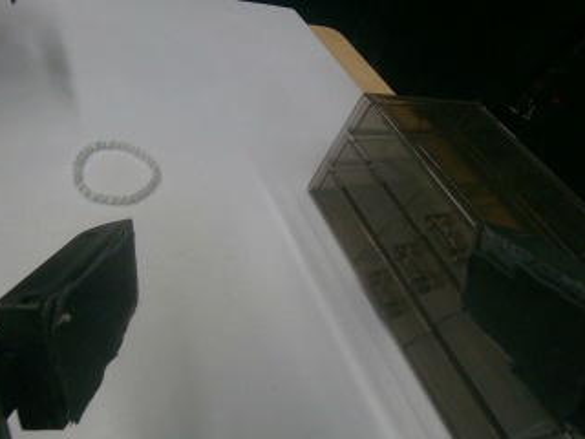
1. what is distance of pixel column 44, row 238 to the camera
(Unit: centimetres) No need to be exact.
24 centimetres from the camera.
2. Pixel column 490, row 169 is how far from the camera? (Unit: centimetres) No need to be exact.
The depth is 36 centimetres.
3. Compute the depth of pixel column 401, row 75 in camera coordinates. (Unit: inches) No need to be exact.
It's 84 inches away.
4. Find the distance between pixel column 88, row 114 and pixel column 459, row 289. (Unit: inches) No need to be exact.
Looks like 12 inches.
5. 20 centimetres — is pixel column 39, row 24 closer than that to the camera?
Nope
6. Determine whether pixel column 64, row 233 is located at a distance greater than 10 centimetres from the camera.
Yep
